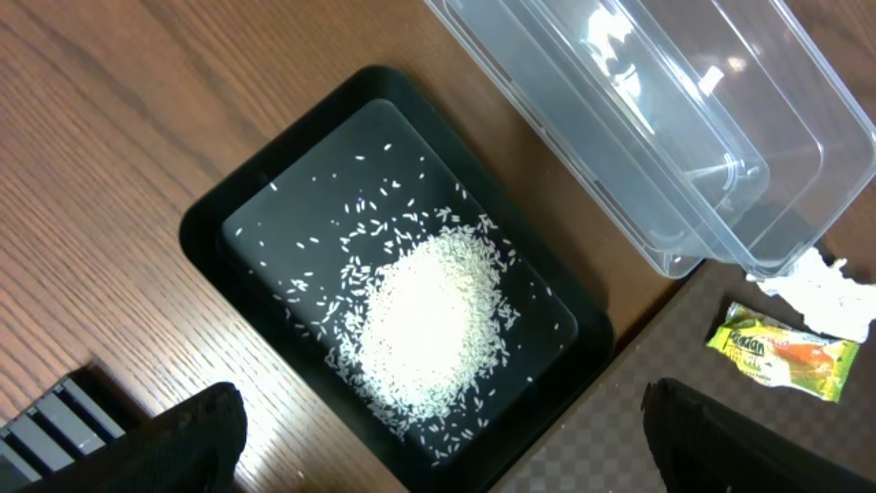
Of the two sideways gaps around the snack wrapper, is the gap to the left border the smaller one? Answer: no
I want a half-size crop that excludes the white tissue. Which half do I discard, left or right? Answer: right
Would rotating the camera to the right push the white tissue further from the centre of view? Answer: no
